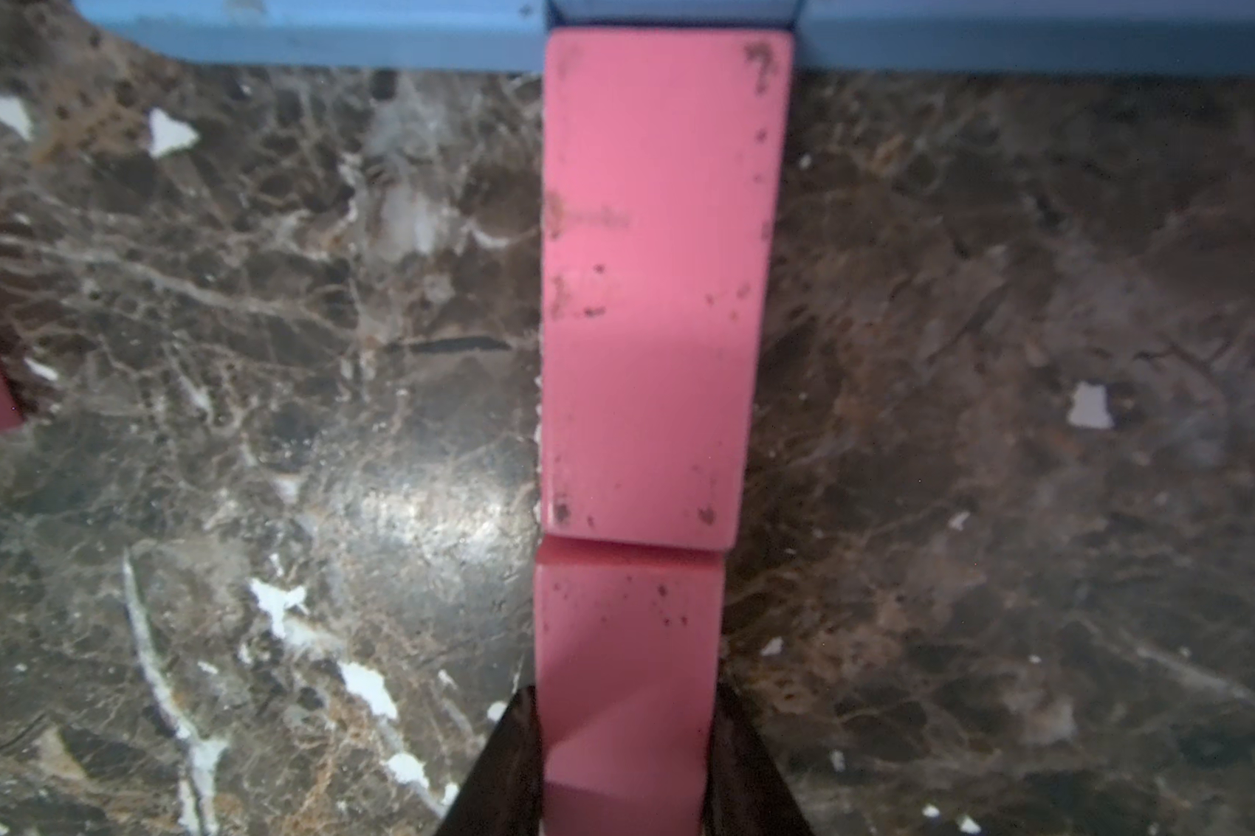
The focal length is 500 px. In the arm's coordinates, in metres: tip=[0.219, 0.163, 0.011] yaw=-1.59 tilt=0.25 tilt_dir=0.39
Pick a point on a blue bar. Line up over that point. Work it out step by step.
Blue bar: at (300, 15)
Where the gripper would land: (620, 707)
Offset right in the picture ≈ -0.037 m
Offset up in the picture ≈ 0.101 m
Picture right, in the arm's axes = (cos(yaw), sin(yaw)) = (cos(-1.59), sin(-1.59)) = (-0.019, -1.000)
Picture up, in the arm's axes = (-sin(yaw), cos(yaw)) = (1.000, -0.019)
Move = offset right × picture right + offset up × picture up = -0.037 × (-0.019, -1.000) + 0.101 × (1.000, -0.019) = (0.102, 0.035) m
New position = tip + move = (0.219, 0.163) + (0.102, 0.035) = (0.321, 0.198) m
Length of the move = √(0.102² + 0.035²) = 0.108 m
Lined up already (within 0.02 m)? 0.108 ≥ 0.02, so no
